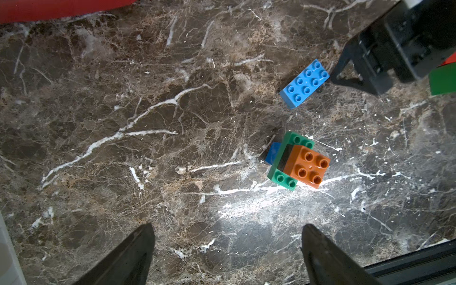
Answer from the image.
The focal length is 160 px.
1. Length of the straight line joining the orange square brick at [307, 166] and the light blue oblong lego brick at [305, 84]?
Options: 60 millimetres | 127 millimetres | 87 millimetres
127 millimetres
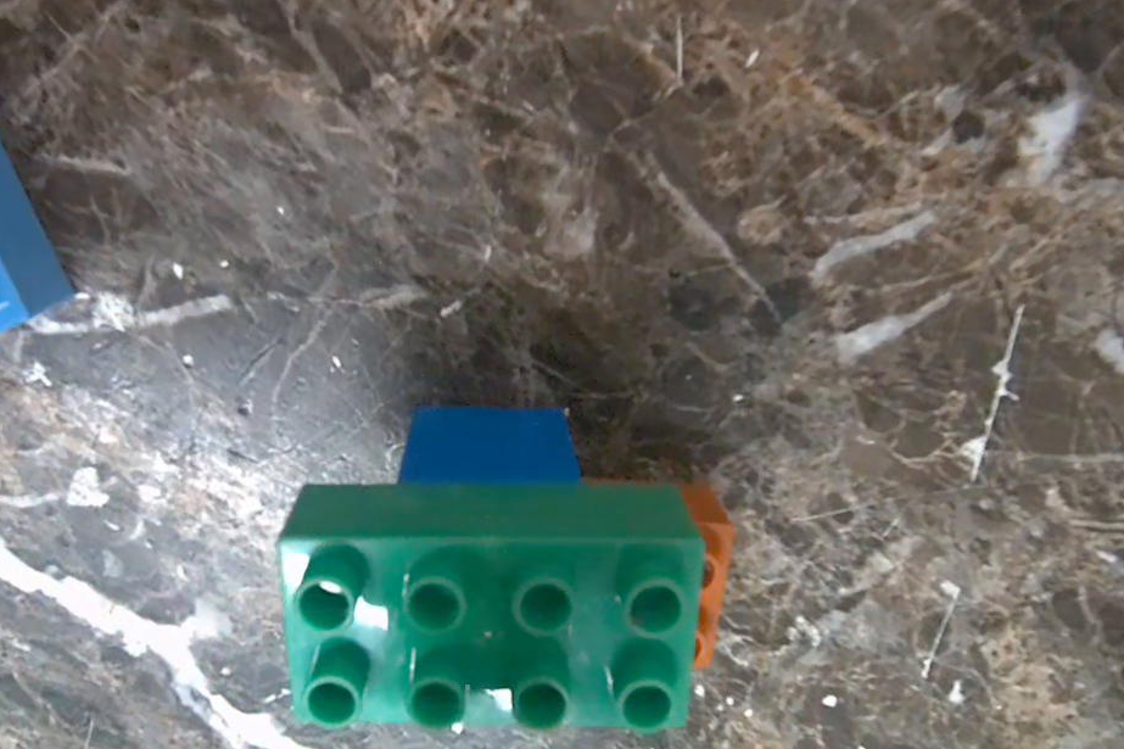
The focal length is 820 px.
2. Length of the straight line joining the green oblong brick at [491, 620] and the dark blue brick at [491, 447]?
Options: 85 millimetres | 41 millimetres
41 millimetres
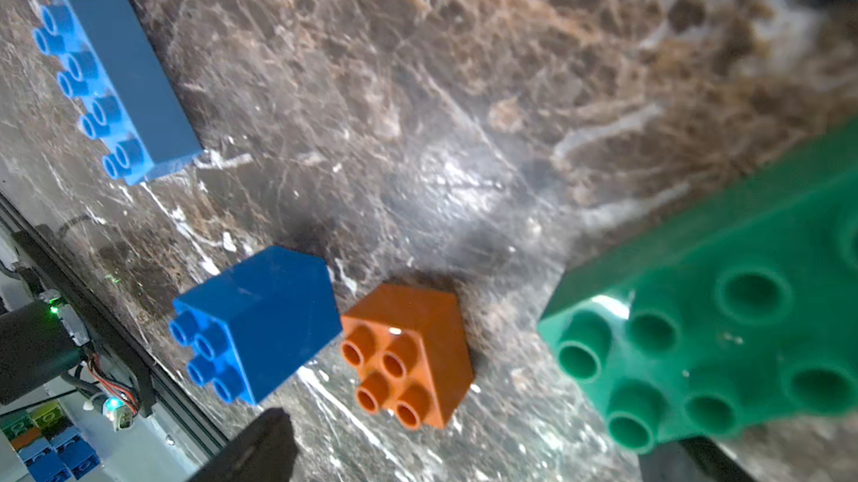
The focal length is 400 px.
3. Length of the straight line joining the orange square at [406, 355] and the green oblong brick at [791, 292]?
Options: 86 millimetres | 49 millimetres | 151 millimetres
86 millimetres
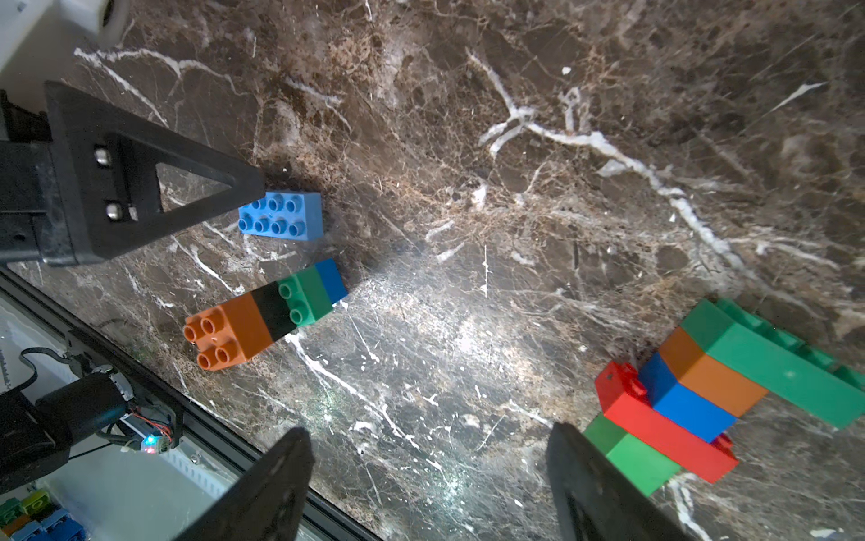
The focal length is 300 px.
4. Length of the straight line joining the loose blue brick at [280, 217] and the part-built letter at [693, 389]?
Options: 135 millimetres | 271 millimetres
271 millimetres
